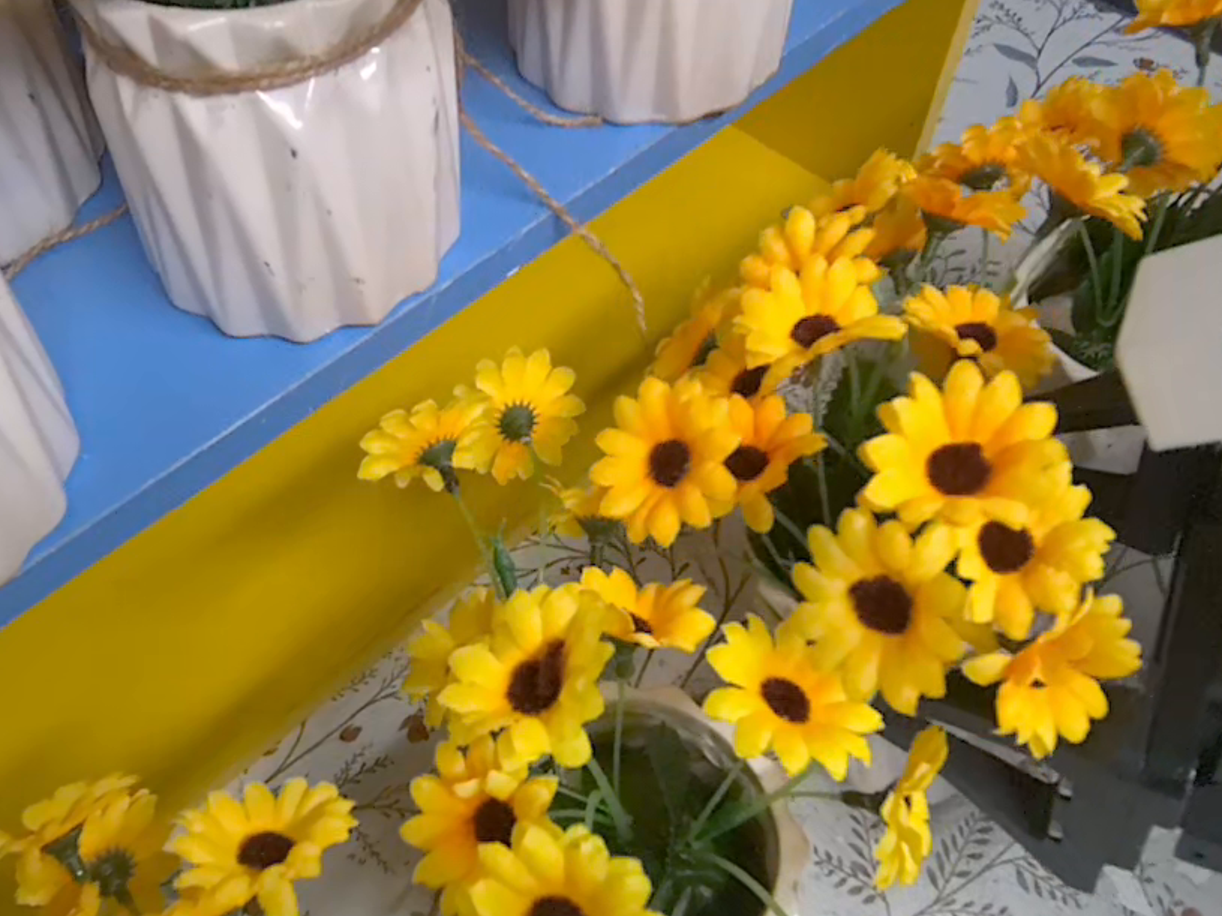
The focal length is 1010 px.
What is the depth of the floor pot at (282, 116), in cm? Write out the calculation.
True size ≈ 8.4 cm
Opposite edges: (119, 176), (455, 63)
Apparent size = √((455 − 119)² + (176 − 63)²) = 354 px
Distance from the camera = focal length × true size / apparent size = 1010 × 8.4 / 354 = 24.0 cm
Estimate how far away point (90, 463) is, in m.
0.249
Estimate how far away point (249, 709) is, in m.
0.365
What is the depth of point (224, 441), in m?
0.256
